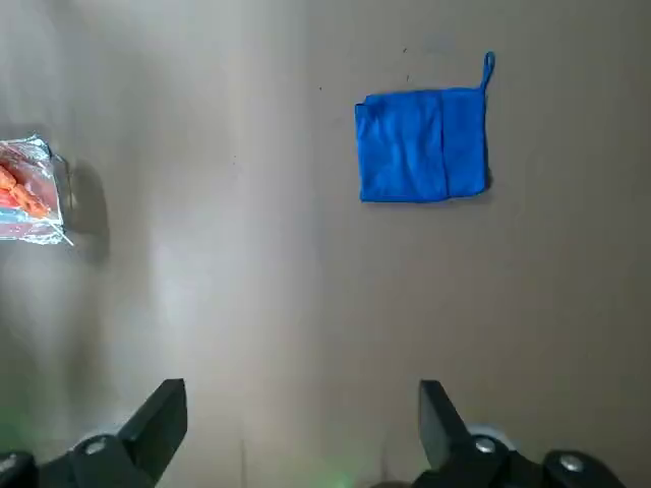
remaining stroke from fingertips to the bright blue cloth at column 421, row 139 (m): 0.396
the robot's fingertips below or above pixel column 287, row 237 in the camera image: below
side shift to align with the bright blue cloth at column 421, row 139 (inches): right: 5.3
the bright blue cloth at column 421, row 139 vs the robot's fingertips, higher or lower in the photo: higher
